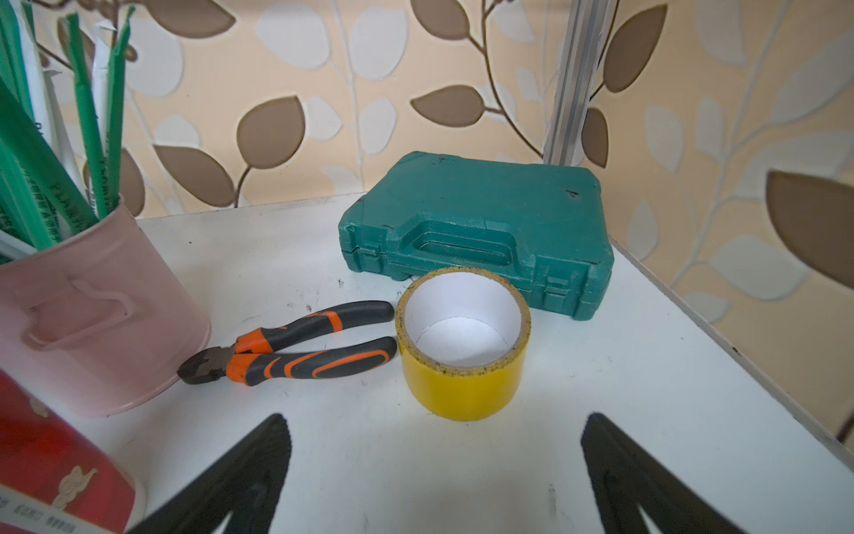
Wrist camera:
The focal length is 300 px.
In which direction and by how much should the end effector translate sideways to align with the green case located at column 476, row 231?
I need to move sideways to line up with the green case located at column 476, row 231, and the move is 3.7 centimetres right.
How far in front of the end effector tip, along its axis, is the pliers located at column 283, row 337?
Moving straight along its axis, the tool tip reaches the level of the pliers located at column 283, row 337 after 12.0 centimetres.
how much left or right till im lined up with the yellow tape roll located at column 465, row 341
Lining my fingers up with the yellow tape roll located at column 465, row 341 takes a sideways move of 2.4 centimetres right.
How far is the green case located at column 476, row 231 from me, looking through this camera?
The estimated depth of the green case located at column 476, row 231 from the camera is 27.1 centimetres.
